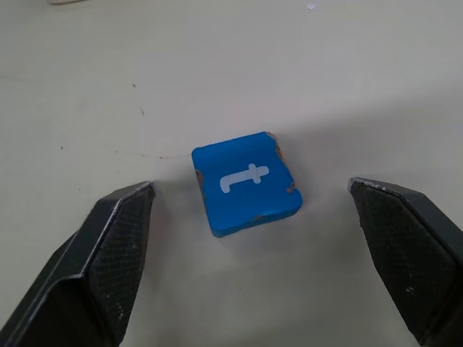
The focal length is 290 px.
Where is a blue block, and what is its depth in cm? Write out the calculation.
Position in the image: (249, 191)
Edges: (203, 194), (287, 168)
Apparent span = √((287 - 203)² + (194 - 168)²) = 88 px
True span ≈ 3.1 cm
Depth = focal length × true span / apparent span = 290 × 3.1 / 88 = 10.2 cm
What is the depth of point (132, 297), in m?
0.075
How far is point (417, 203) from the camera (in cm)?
7.0
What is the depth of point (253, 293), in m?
0.092
